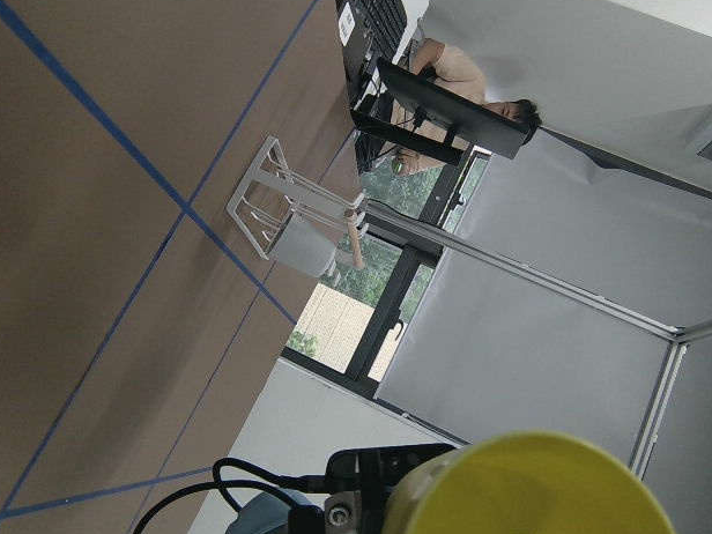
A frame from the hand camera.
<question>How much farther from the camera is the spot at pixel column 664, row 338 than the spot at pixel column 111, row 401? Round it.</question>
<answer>Roughly 26 inches.</answer>
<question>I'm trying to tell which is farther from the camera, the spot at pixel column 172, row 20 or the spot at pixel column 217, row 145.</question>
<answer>The more distant is the spot at pixel column 217, row 145.</answer>
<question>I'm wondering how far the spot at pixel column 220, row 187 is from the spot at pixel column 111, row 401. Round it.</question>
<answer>Best guess: 12 inches.</answer>
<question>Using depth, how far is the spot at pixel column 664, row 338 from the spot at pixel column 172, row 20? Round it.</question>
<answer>Best guess: 53 inches.</answer>
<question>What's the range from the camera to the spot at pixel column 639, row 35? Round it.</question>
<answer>Estimated at 84 inches.</answer>
